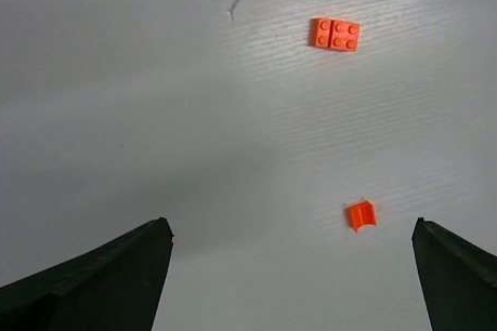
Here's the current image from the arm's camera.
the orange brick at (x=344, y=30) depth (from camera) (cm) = 24.3
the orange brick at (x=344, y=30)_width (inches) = 0.6
